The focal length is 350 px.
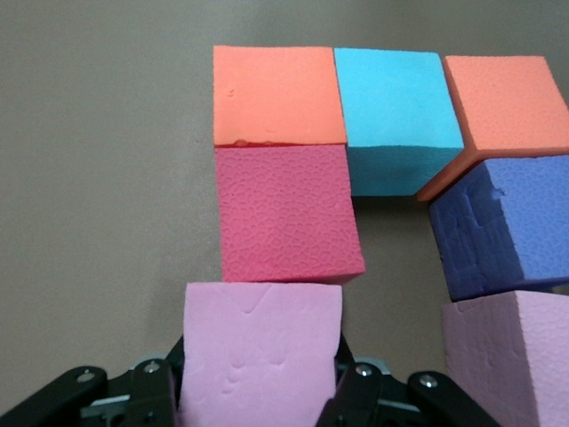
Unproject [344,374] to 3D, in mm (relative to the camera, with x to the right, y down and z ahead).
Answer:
(19, 52, 114)

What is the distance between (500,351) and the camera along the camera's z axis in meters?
0.149

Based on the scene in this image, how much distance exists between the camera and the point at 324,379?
0.119m

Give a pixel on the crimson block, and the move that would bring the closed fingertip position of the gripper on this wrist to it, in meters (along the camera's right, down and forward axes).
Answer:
(286,214), offset (0.010, -0.063, -0.019)

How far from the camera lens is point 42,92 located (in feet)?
0.731

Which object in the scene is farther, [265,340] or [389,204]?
[389,204]

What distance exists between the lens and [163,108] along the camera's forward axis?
22.7 cm

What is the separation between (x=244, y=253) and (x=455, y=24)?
10.78 inches

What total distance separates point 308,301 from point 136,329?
105 millimetres

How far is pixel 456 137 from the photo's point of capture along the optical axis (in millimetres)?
169

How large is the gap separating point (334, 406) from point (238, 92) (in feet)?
0.447

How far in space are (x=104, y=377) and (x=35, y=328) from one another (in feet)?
0.316

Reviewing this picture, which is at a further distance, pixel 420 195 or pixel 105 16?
pixel 105 16

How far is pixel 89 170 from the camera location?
0.681 feet

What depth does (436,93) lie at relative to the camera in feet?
0.580

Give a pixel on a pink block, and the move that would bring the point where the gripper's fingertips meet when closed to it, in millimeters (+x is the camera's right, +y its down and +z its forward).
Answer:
(262, 351), offset (2, -15, -44)

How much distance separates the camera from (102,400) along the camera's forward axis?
0.342 feet

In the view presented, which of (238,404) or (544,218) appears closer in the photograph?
(238,404)

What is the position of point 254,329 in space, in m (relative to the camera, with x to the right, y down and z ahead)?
(-0.012, 0.040, 0.123)
